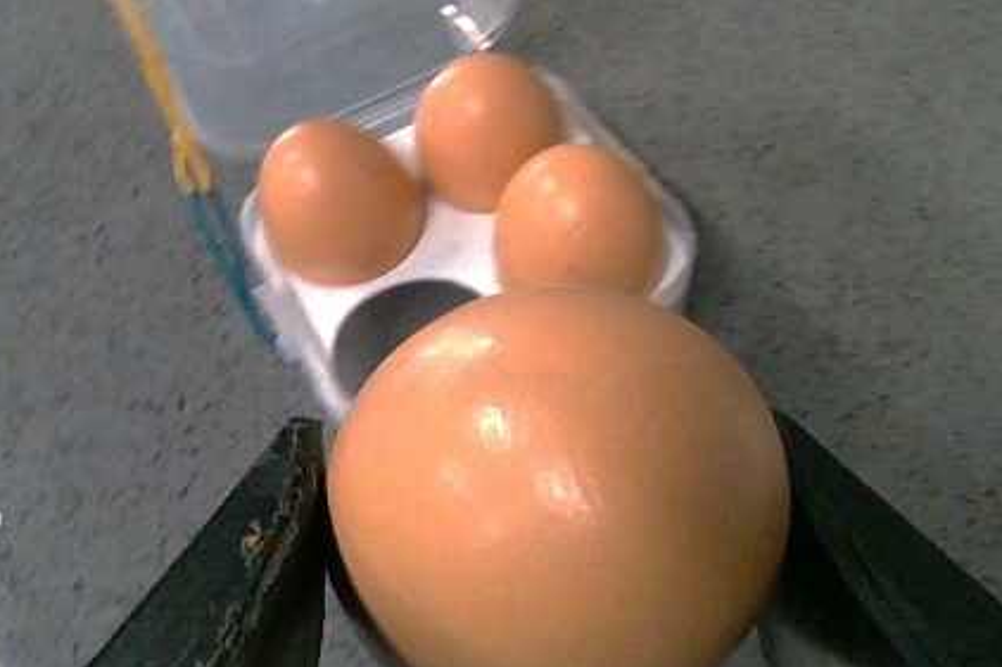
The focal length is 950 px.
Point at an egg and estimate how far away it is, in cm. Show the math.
Pixel: (559, 471)
Edge pixels: (338, 546), (785, 471)
Size in the image = sqrt((785 - 338)^2 + (546 - 471)^2) = 453 px
Physical size ≈ 4.0 cm
Depth = focal length * physical size / size in the image = 950 * 4.0 / 453 = 8.4 cm
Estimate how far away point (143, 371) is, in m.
0.280
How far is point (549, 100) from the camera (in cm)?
25.5
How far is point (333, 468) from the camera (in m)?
0.090
